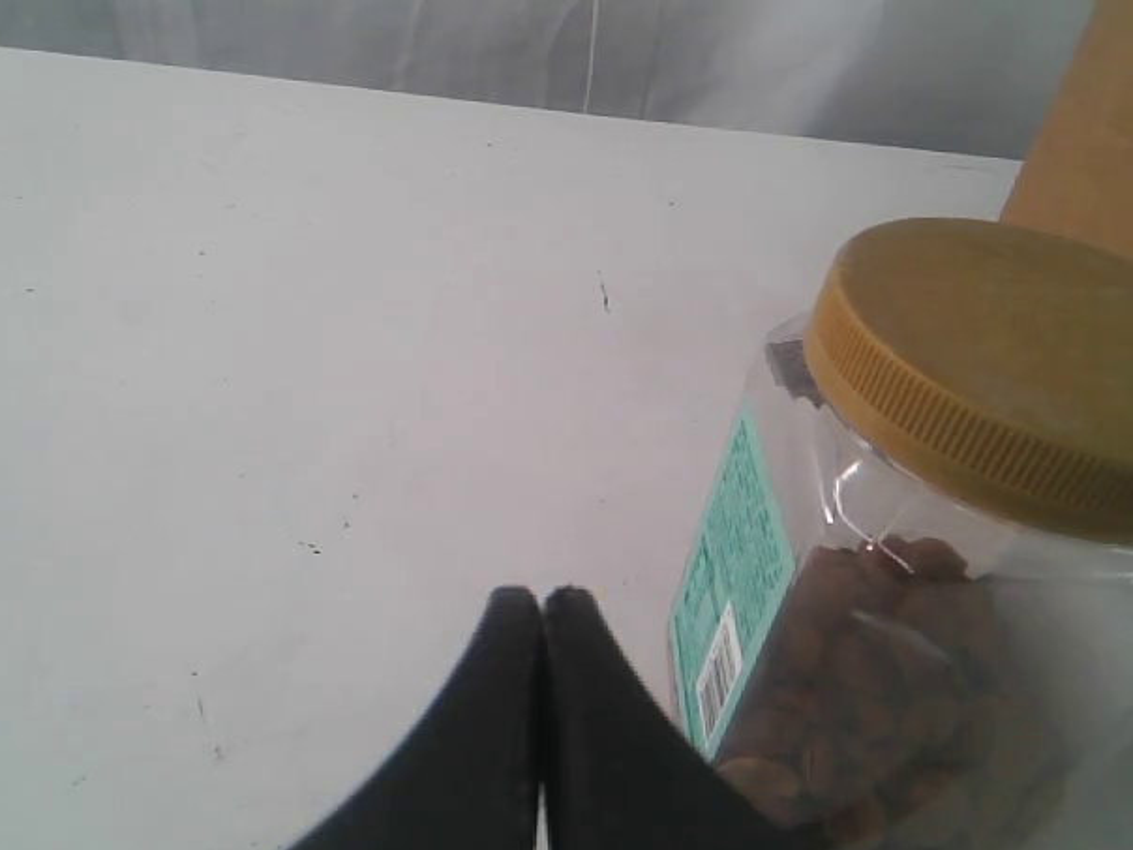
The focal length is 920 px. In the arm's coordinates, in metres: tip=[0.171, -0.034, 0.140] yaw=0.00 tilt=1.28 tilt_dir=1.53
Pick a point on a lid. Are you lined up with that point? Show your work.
Lid: at (968, 342)
Going straight down, the gripper lands: below the image
Offset right in the image ≈ 0.083 m
Offset up in the image ≈ 0.077 m
Image right, in the arm's axes = (cos(yaw), sin(yaw)) = (cos(0.00), sin(0.00)) = (1.000, 0.000)
Image up, in the arm's axes = (-sin(yaw), cos(yaw)) = (0.000, 1.000)
Move = offset right × image right + offset up × image up = 0.083 × (1.000, 0.000) + 0.077 × (0.000, 1.000) = (0.083, 0.077) m
New position = tip + move = (0.171, -0.034) + (0.083, 0.077) = (0.254, 0.043) m
Length of the move = √(0.083² + 0.077²) = 0.113 m
Lined up (within 0.02 m)? 0.113 ≥ 0.02, so no
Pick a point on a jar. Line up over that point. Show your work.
Jar: at (901, 620)
Going straight down, the gripper lands: below the image
Offset right in the image ≈ 0.080 m
Offset up in the image ≈ 0.047 m
Image right, in the arm's axes = (cos(yaw), sin(yaw)) = (cos(0.00), sin(0.00)) = (1.000, 0.000)
Image up, in the arm's axes = (-sin(yaw), cos(yaw)) = (0.000, 1.000)
Move = offset right × image right + offset up × image up = 0.080 × (1.000, 0.000) + 0.047 × (0.000, 1.000) = (0.080, 0.047) m
New position = tip + move = (0.171, -0.034) + (0.080, 0.047) = (0.251, 0.013) m
Length of the move = √(0.080² + 0.047²) = 0.093 m
Lined up to begin with (within 0.02 m)? 0.093 ≥ 0.02, so no
